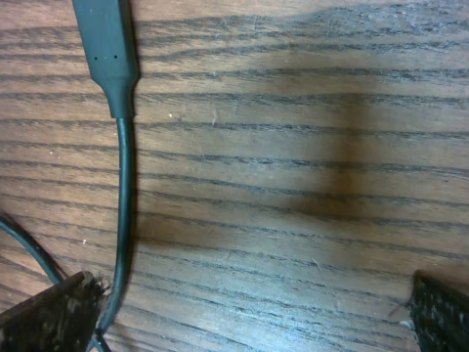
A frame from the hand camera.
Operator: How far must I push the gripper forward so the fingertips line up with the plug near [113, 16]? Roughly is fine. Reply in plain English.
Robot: Depth-wise, along the approach, the plug near [113, 16] lies in front of the fingers by 3 cm.
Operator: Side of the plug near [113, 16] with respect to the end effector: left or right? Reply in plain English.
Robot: The side of the gripper that the plug near [113, 16] is on is the left.
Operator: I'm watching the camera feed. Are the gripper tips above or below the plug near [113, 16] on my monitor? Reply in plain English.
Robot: The gripper tips appear below the plug near [113, 16] in the photo.
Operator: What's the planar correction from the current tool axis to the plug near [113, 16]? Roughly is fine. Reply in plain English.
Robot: The in-plane displacement from the gripper axis to the plug near [113, 16] amounts to 4 cm to the left and 7 cm up.
